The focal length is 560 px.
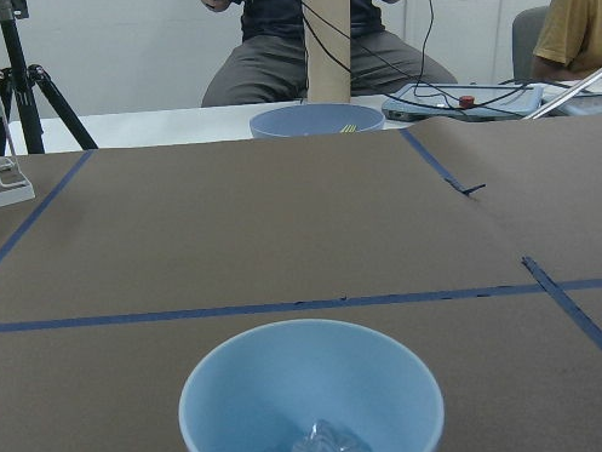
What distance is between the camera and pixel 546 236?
0.44 metres

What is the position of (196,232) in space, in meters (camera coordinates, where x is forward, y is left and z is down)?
(0.475, 0.088, 0.005)

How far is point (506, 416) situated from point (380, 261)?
0.16 m

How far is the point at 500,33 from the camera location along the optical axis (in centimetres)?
260.1

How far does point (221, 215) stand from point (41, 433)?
10.67 inches

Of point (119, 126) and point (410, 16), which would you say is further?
point (410, 16)

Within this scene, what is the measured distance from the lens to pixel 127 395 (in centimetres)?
29.1

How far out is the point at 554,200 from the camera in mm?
504

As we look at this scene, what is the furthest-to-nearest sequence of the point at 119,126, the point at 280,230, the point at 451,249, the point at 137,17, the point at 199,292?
the point at 137,17
the point at 119,126
the point at 280,230
the point at 451,249
the point at 199,292

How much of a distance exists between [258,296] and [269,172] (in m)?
0.25

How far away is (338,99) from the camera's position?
130.0cm

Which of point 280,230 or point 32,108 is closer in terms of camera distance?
point 280,230

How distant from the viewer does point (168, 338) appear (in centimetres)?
33.7

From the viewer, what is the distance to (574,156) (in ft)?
2.00

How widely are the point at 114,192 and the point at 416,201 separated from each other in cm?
30.2

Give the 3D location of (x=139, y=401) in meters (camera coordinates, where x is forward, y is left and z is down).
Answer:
(0.286, 0.083, 0.091)

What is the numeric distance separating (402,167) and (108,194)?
30.7cm

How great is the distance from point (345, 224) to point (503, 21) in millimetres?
2450

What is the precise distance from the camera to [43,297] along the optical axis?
0.39 metres

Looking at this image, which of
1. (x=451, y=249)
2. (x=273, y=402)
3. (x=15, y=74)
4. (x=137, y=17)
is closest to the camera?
(x=273, y=402)

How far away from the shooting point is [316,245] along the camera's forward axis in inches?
17.48

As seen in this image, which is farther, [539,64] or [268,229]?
[539,64]

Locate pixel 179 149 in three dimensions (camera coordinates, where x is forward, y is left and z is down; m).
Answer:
(0.703, 0.152, -0.096)
